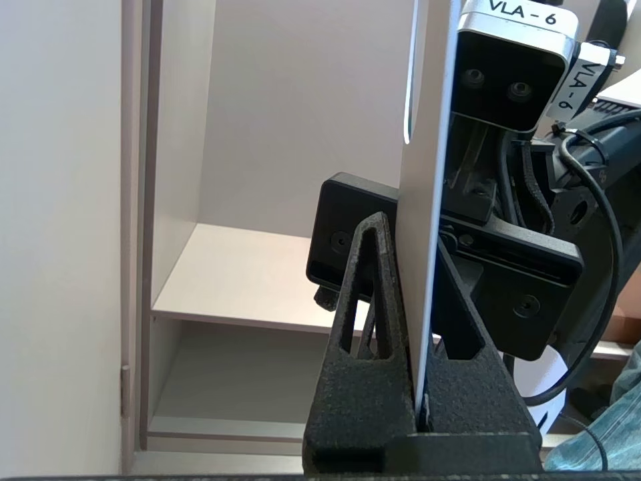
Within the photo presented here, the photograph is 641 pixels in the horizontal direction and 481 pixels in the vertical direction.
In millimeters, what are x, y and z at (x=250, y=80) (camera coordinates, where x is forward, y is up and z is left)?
(1149, 418, 182)

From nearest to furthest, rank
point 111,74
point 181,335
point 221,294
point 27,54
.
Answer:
point 27,54, point 111,74, point 221,294, point 181,335

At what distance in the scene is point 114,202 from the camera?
2.328 ft

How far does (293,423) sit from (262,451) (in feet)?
0.332

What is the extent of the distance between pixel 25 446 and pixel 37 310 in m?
0.159

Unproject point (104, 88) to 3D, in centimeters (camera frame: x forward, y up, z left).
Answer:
(59.6, 20.2, 28.6)

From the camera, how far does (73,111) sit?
0.520 m

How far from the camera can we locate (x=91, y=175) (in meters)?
0.595

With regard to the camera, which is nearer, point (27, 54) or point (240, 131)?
point (27, 54)

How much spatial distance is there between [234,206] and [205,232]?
116mm

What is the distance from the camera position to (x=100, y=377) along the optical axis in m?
0.757

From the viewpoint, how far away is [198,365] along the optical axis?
1211mm

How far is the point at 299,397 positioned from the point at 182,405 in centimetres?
30.7

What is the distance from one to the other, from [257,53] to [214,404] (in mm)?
910

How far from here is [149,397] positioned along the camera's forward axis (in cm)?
98.5

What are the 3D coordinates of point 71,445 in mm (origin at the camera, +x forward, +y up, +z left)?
(653, -301, 364)

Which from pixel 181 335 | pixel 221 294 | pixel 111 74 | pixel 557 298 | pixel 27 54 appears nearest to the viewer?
pixel 557 298

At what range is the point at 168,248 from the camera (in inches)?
38.30

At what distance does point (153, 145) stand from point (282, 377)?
767 millimetres

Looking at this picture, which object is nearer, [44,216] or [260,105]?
[44,216]

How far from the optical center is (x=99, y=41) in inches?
21.99

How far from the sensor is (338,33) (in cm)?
111.2

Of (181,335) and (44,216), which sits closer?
(44,216)
